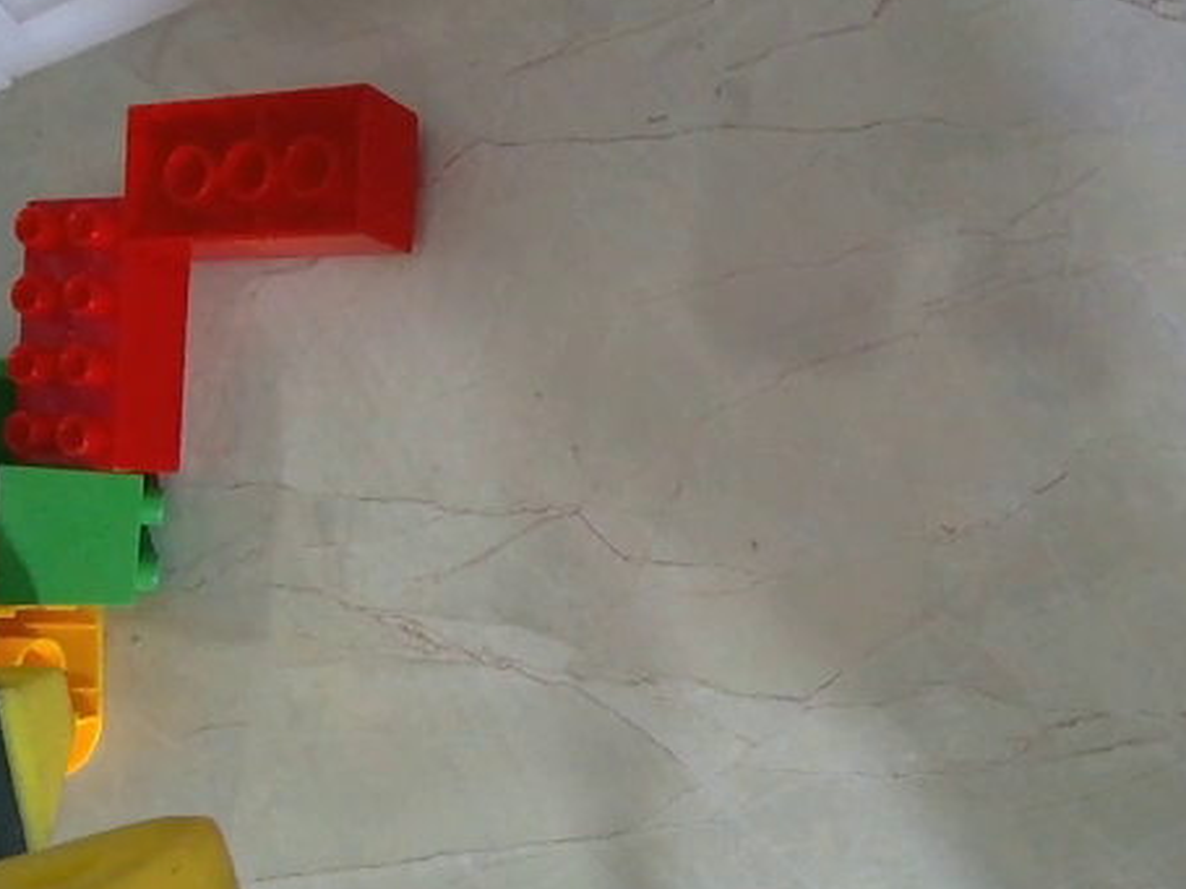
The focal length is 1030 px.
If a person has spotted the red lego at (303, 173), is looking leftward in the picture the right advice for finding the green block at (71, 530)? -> Yes.
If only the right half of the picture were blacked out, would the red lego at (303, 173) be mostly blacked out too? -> No.
